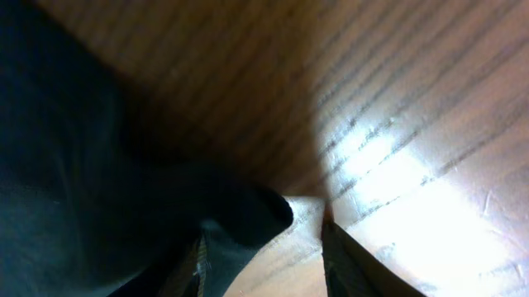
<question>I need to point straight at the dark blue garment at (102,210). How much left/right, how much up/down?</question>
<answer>Jog 0.052 m to the left and 0.016 m up.</answer>
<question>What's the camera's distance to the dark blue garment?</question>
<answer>It's about 0.087 m away.</answer>
